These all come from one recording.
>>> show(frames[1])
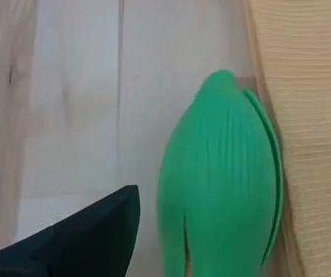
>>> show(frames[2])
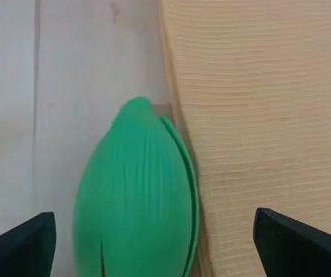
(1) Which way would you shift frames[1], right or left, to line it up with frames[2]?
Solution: left
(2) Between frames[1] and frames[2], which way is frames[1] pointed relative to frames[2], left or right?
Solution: left
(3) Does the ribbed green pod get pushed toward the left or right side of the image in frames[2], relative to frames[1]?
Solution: left
